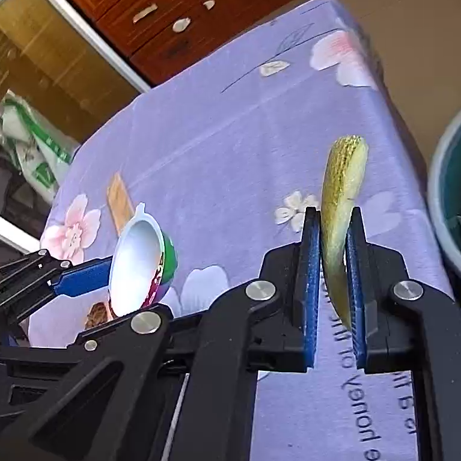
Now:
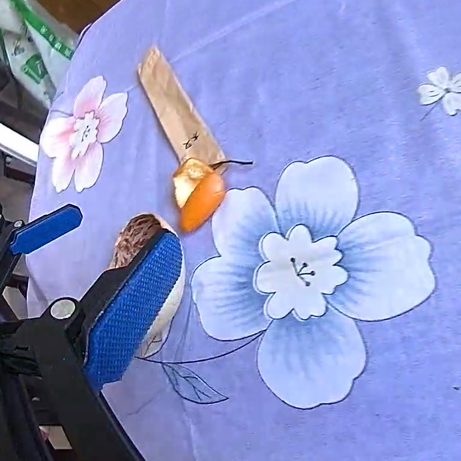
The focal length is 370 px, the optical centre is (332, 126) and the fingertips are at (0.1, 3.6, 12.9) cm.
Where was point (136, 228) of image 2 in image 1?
[97, 312]
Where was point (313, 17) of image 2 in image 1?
[219, 152]
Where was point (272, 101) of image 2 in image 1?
[186, 223]
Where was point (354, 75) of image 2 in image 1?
[238, 201]
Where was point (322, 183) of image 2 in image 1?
[209, 284]
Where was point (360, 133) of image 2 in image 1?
[235, 248]
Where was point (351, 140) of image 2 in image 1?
[229, 254]
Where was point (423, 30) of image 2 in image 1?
[289, 159]
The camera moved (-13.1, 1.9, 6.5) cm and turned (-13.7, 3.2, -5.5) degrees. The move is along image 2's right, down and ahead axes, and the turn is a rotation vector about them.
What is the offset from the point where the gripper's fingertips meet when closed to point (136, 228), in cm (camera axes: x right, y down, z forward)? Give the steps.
In image 1: (97, 312)
Lens distortion: too large to triangulate
Depth ~ 27.1 cm
Right of the camera ~ -16.5 cm
Down from the camera ~ 8.5 cm
Offset = (right, down, depth) - fingertips = (-16.5, 8.5, 27.1) - (0.1, 3.6, 12.9) = (-16.6, 4.9, 14.2) cm
Between the fingers? no
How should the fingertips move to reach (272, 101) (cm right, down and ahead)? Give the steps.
In image 1: (186, 223)
Lens distortion: too large to triangulate
Depth ~ 29.8 cm
Right of the camera = (x - centre x) * depth / focal length = (272 - 332) * 29.8 / 370 = -4.8 cm
Down from the camera = (y - centre y) * depth / focal length = (101 - 126) * 29.8 / 370 = -2.0 cm
Offset = (right, down, depth) - fingertips = (-4.8, -2.0, 29.8) - (0.1, 3.6, 12.9) = (-4.9, -5.6, 16.9) cm
Between the fingers? no
